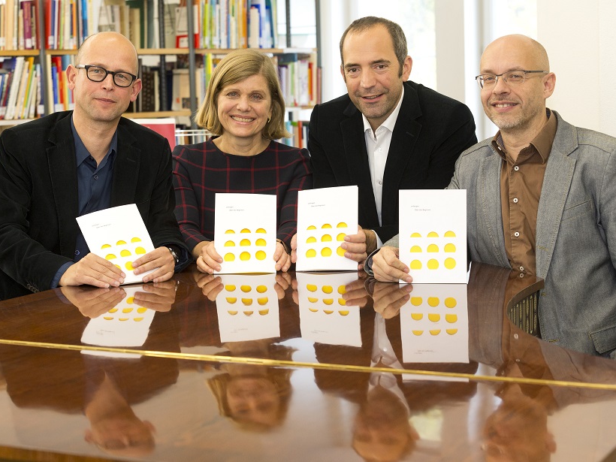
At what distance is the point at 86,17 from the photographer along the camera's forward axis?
549 centimetres

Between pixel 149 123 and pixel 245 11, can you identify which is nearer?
pixel 149 123

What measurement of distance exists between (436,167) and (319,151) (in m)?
0.50

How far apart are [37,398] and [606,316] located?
1.74 m

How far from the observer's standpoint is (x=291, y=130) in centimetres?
649

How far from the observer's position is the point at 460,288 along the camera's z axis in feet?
7.10

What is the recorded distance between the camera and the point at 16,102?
528cm

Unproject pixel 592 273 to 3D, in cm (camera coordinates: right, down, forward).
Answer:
(90, 13, 238)

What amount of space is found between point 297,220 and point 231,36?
370 centimetres

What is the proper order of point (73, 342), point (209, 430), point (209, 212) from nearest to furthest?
point (209, 430) < point (73, 342) < point (209, 212)

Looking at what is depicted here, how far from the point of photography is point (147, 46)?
5.89 m

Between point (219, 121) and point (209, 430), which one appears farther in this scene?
point (219, 121)

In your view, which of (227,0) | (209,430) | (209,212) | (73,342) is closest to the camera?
(209,430)

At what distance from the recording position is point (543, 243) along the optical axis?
7.82 ft

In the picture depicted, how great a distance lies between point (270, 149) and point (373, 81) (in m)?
0.51

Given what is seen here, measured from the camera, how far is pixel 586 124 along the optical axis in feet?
11.0

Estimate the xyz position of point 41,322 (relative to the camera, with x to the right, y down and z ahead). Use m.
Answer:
(-0.68, 0.24, 1.91)

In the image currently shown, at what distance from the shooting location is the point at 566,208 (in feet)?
7.78

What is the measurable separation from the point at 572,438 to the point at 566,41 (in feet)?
8.67

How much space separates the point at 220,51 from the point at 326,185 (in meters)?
3.23

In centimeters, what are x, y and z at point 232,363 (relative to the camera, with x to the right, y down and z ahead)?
(-16, 27, 154)

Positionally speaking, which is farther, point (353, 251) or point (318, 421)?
point (353, 251)

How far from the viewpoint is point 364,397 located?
52.1 inches
